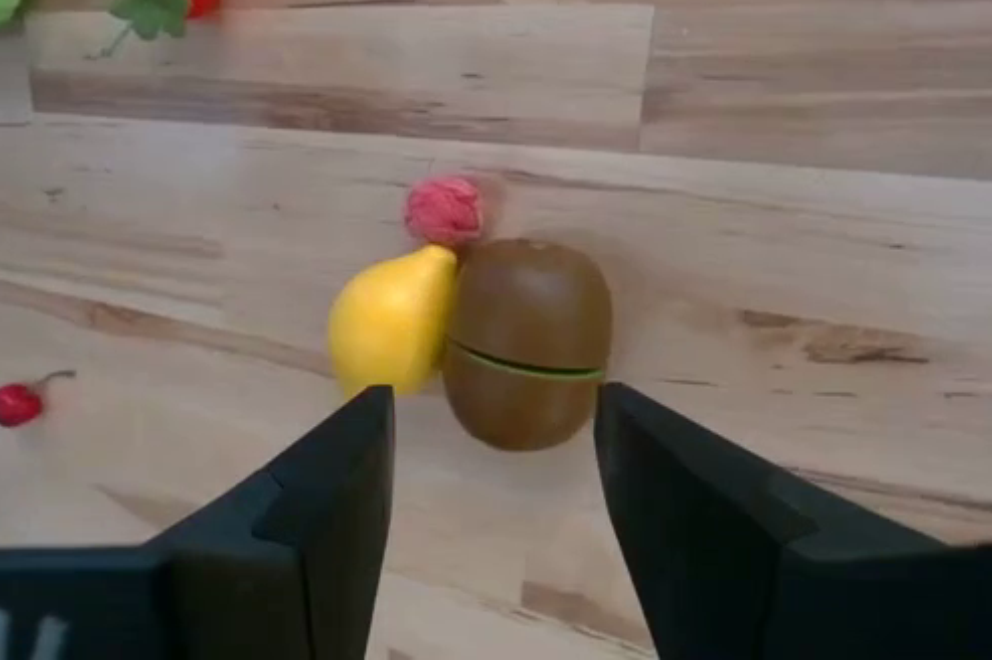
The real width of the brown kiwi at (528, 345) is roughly five centimetres.
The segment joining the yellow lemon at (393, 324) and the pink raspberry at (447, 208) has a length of four centimetres.
